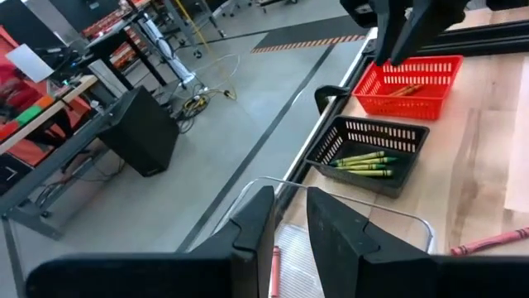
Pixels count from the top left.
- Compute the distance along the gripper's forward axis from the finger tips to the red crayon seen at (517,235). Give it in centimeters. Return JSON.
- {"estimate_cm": 14.5}
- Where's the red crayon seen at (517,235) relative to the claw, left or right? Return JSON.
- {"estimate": "right"}
